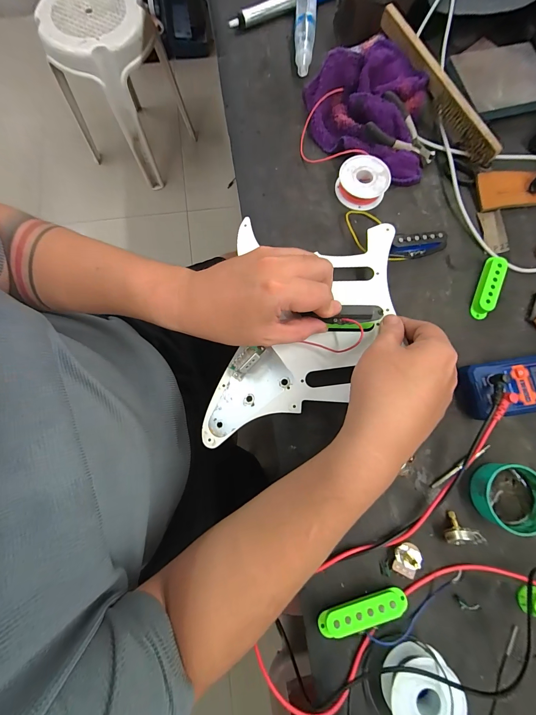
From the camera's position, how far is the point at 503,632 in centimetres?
26.9

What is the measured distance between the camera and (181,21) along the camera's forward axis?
4.732ft

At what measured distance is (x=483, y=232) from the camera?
1.204 feet

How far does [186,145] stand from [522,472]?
1678mm

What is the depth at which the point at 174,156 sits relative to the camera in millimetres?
1412

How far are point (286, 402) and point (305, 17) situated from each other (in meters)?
0.534

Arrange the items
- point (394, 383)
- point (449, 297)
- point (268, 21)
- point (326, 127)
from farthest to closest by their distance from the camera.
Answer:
point (268, 21)
point (326, 127)
point (449, 297)
point (394, 383)

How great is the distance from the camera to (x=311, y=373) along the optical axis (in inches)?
12.31

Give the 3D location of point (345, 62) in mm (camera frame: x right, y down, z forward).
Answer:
(99, -379, 375)

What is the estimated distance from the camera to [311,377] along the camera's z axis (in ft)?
1.024

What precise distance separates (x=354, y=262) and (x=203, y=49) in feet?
6.053

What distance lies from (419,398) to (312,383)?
11.1cm

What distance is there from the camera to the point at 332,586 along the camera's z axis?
0.280m

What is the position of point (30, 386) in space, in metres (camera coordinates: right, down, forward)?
(-0.184, 0.023, 0.227)

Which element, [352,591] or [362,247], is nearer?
[352,591]

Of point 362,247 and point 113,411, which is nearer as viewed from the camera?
point 113,411

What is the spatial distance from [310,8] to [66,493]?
665mm

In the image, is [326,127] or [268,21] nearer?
[326,127]

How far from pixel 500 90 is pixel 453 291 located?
0.953ft

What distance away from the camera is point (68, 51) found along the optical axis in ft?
2.763

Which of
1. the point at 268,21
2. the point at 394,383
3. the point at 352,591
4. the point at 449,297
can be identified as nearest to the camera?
the point at 394,383

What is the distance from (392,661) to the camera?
253mm

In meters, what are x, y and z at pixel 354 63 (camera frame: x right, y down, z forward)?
(0.114, -0.387, 0.384)
